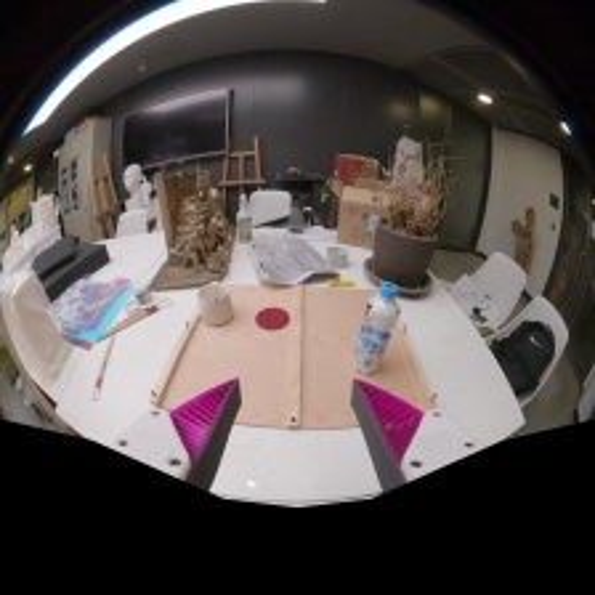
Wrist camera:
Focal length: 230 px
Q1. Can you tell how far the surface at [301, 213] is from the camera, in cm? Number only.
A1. 112.8

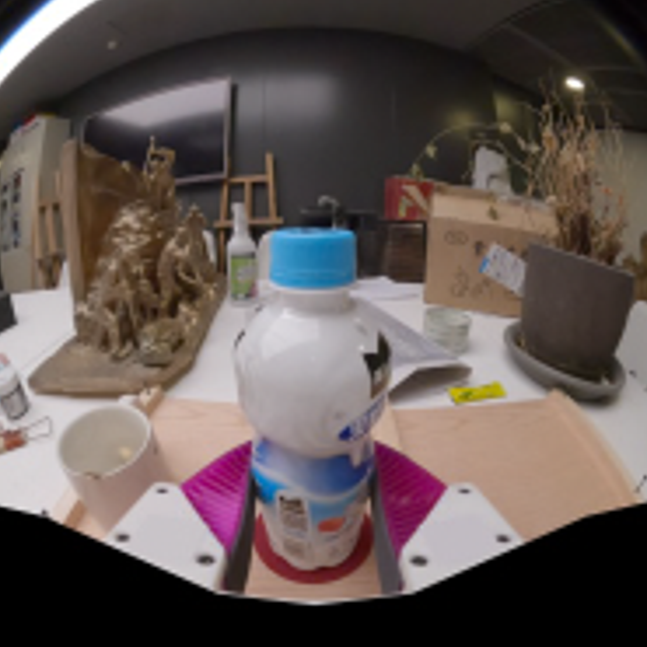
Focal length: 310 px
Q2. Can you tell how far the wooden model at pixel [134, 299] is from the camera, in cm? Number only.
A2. 36.9

